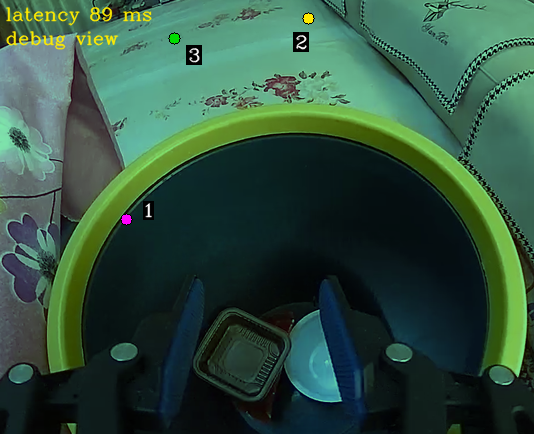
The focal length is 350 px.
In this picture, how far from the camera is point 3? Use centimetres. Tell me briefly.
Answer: About 141 cm from the camera.
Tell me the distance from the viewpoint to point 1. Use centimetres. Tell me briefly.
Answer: Point 1 sits about 20 cm away.
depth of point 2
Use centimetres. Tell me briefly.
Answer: Somewhere near 131 cm.
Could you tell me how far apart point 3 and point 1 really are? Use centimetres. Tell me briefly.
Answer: 149 cm
